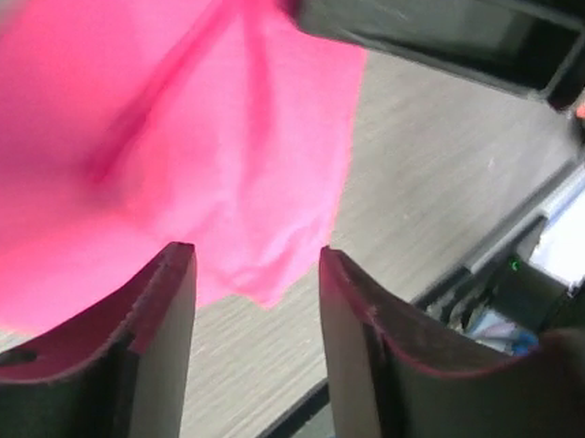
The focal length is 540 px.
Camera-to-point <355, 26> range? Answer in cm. 15.1cm
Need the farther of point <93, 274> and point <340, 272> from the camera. point <93, 274>
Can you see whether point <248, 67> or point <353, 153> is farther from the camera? point <353, 153>
